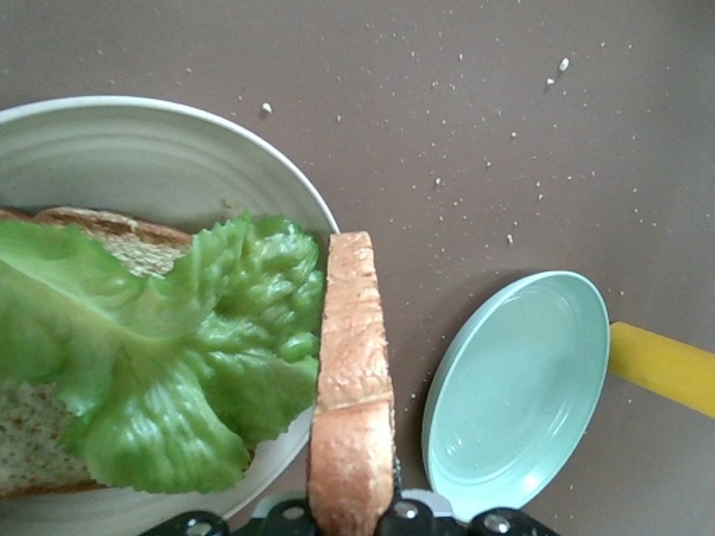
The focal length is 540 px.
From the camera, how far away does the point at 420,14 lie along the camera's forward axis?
0.950 ft

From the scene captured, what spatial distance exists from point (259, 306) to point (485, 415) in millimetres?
246

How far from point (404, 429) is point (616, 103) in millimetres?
300

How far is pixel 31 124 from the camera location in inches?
7.56

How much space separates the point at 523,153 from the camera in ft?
1.200

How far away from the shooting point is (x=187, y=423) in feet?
0.720

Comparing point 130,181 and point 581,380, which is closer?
point 130,181

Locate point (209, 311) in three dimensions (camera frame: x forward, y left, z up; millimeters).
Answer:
(227, 60, -18)

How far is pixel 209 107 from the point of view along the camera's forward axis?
24.2 cm

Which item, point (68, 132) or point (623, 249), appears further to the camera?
point (623, 249)

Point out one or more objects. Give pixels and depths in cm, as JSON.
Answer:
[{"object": "lettuce leaf", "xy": [152, 344], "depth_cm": 21.4}]

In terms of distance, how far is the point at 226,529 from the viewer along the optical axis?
115mm

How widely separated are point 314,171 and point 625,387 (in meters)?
0.436

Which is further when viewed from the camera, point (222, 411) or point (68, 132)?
point (222, 411)

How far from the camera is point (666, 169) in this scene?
482mm

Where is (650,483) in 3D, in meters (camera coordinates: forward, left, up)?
(0.653, -0.368, -0.272)

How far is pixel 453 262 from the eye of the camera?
1.165ft

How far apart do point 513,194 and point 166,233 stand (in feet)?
0.780
